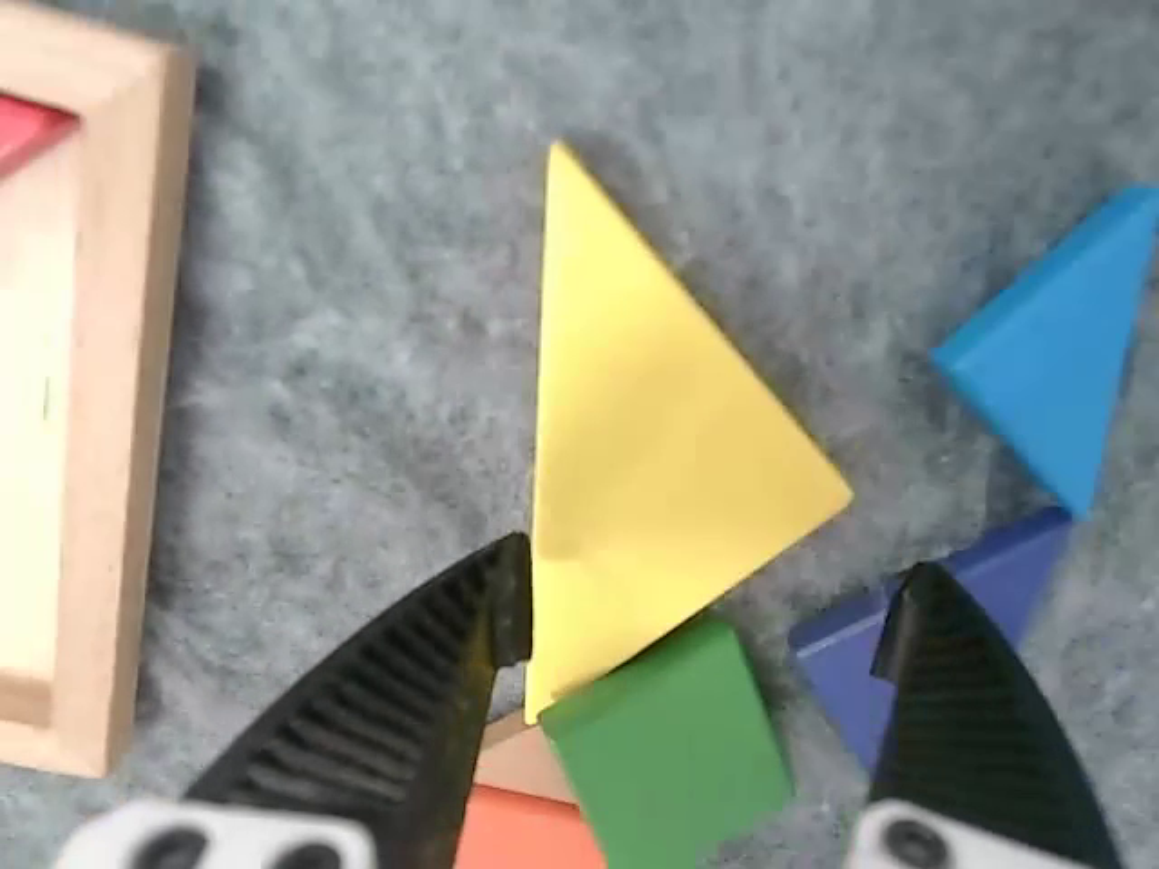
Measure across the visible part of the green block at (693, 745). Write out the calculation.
True size ≈ 3.5 cm
Opposite edges: (578, 801), (767, 710)
Size in the image = √((767 − 578)² + (801 − 710)²) = 210 px
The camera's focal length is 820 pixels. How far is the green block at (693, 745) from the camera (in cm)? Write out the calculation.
Depth = focal length × true size / size in the image = 820 × 3.5 / 210 = 13.7 cm
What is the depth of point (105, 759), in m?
0.143
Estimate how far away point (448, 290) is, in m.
0.121
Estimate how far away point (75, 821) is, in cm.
16.3
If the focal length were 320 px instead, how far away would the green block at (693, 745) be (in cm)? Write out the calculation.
Depth = focal length × true size / size in the image = 320 × 3.5 / 210 = 5.3 cm
